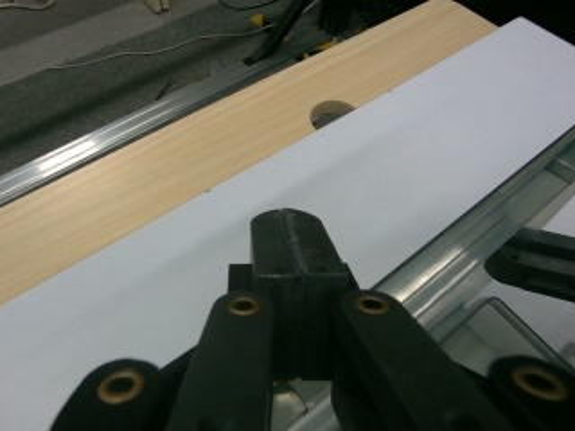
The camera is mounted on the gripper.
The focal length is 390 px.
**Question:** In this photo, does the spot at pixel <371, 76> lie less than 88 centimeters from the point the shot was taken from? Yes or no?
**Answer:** Yes

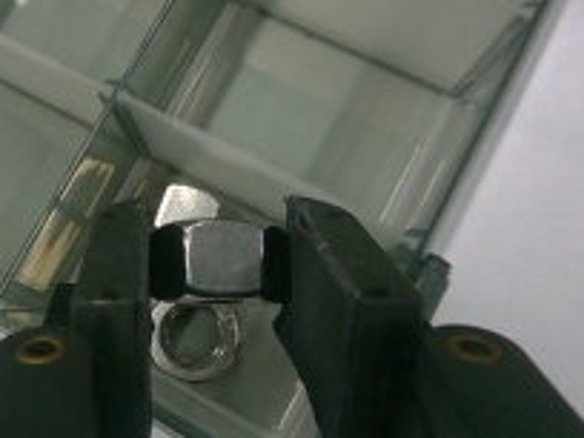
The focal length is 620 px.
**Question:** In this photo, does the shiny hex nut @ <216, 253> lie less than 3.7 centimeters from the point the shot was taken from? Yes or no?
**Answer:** No

